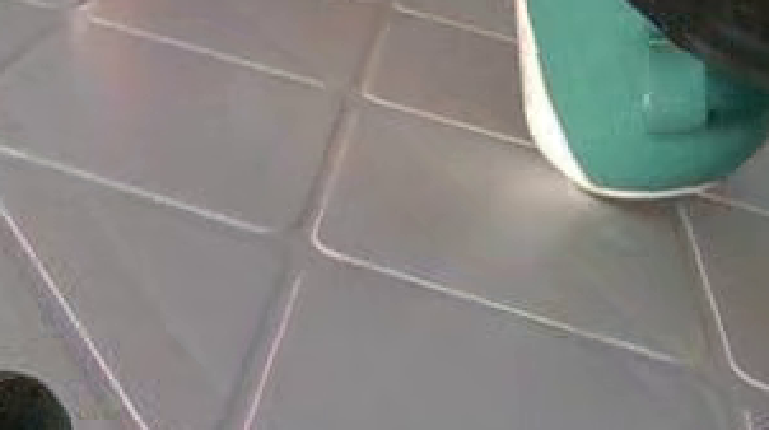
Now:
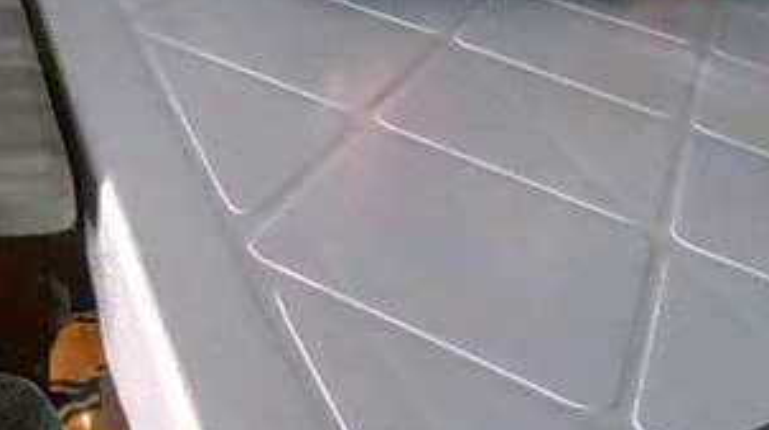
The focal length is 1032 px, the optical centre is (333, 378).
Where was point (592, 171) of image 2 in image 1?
[291, 47]
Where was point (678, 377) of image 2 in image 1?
[357, 203]
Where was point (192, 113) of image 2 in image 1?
out of view
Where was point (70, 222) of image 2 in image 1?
out of view
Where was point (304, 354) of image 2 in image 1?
[2, 210]
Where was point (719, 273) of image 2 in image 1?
[403, 121]
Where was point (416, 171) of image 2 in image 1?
[119, 55]
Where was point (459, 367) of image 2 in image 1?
[152, 209]
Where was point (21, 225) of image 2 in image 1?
out of view
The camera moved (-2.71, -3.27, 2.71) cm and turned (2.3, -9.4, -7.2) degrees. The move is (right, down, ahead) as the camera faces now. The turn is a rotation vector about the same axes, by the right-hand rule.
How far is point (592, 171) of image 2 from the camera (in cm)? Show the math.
Match in image 1: (291, 47)
Lens distortion: small
With the camera's turn undone = (291, 47) rotated by (-2.3, 9.4, 7.2) degrees = (499, 97)
Shift in x = 499 - 592 = -93 px
Pixels from centre = 499 - 333 = 166 px
Depth = (focal length * move right - pixels from centre * move ahead) / shift = (1032 * (-2.71) - 166 * 2.71) / (-93) = (-2796.72 - 449.86) / (-93) = -3246.58 / (-93) = 34.9 cm
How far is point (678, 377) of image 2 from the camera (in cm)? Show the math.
Match in image 1: (357, 203)
Lens distortion: small
With the camera's turn undone = (357, 203) rotated by (-2.3, 9.4, 7.2) degrees = (547, 258)
Shift in x = 547 - 678 = -131 px
Pixels from centre = 547 - 333 = 214 px
Depth = (focal length * move right - pixels from centre * move ahead) / shift = (1032 * (-2.71) - 214 * 2.71) / (-131) = (-2796.72 - 579.94) / (-131) = -3376.66 / (-131) = 25.8 cm
